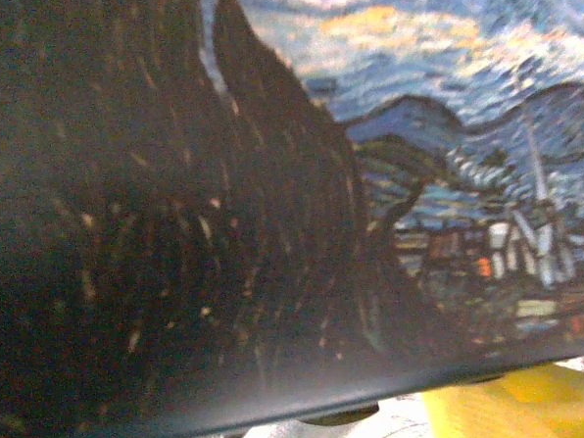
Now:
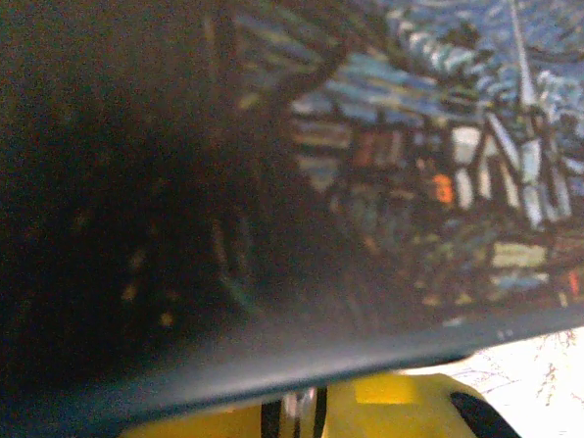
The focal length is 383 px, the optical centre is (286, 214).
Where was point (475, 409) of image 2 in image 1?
on the gripper
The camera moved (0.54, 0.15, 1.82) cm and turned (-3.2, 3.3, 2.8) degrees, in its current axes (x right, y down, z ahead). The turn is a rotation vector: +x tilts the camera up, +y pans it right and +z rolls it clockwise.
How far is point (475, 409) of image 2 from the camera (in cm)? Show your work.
In image 1: it moves with the camera, so can't triangulate
Depth by eye ~ 5.9 cm
